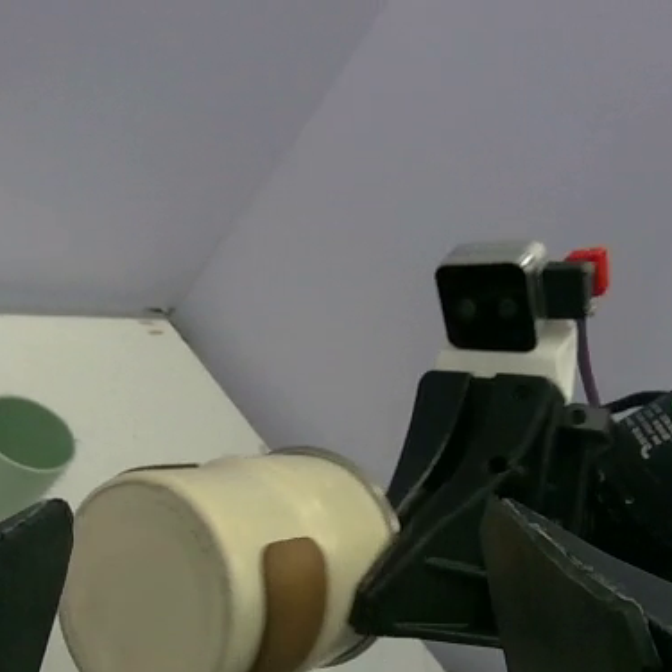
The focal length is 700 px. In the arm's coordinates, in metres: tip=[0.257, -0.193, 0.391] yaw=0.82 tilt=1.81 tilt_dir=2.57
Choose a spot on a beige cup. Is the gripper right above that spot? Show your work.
Beige cup: pixel (215, 572)
Going straight down, the gripper lands at: (211, 615)
Offset right in the image ≈ -0.004 m
Offset up in the image ≈ 0.006 m
Image right, in the arm's axes = (cos(yaw), sin(yaw)) = (cos(0.82), sin(0.82)) = (0.682, 0.731)
Image up, in the arm's axes = (-sin(yaw), cos(yaw)) = (-0.731, 0.682)
Move = offset right × image right + offset up × image up = -0.004 × (0.682, 0.731) + 0.006 × (-0.731, 0.682) = (-0.007, 0.001) m
Goal = tip + move = (0.257, -0.193) + (-0.007, 0.001) = (0.250, -0.192) m
Distance to move = √((-0.007)² + 0.001²) = 0.007 m
Lined up (within 0.02 m)? 0.007 < 0.02, so yes
